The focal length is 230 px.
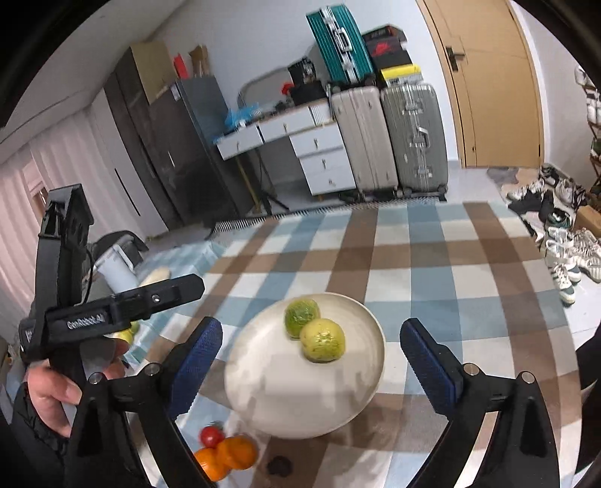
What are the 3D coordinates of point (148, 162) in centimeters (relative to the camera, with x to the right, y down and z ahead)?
(-193.4, -114.7, 206.4)

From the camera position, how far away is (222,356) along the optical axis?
12.91 inches

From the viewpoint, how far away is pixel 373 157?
1439 mm

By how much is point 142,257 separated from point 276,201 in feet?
4.345

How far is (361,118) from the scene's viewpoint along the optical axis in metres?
1.270

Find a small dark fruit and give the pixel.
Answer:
(280, 466)

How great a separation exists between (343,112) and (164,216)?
2629mm

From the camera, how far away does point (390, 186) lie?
1.542 m

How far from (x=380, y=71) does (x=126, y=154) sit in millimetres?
3076

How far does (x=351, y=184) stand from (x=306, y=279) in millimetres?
1405

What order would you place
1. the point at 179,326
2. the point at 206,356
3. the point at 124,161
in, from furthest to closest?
the point at 124,161 > the point at 179,326 > the point at 206,356

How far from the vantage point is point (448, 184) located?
4.876ft

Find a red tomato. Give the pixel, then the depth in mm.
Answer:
(212, 436), 193 mm

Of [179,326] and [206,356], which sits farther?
[179,326]

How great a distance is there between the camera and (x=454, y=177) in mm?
1552

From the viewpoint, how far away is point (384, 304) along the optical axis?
0.312 meters

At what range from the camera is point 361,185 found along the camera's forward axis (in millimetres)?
1620

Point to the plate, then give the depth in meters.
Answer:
[271,387], 0.258 meters

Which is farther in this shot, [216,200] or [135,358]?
[216,200]

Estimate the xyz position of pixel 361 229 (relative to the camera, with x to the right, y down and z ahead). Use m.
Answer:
(0.105, -0.063, 0.476)
